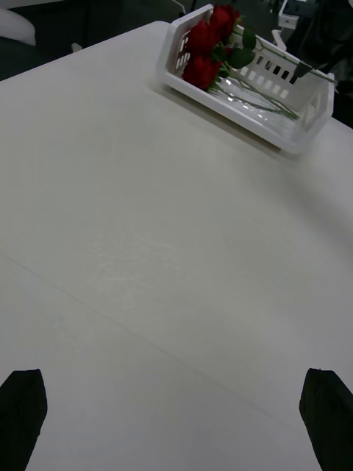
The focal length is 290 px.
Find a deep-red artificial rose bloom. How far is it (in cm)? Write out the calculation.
Location: (201, 72)
Edges: (187, 63), (214, 77)
Size in pixels = sqrt((214 - 187)^2 + (77 - 63)^2) = 30 px
Actual size ≈ 6.8 cm
Depth = focal length * actual size / size in pixels = 290 * 6.8 / 30 = 65.7 cm
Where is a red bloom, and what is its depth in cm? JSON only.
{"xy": [222, 22], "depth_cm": 61.6}
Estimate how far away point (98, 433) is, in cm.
25.6
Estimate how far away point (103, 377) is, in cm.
28.3
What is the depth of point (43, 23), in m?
2.13
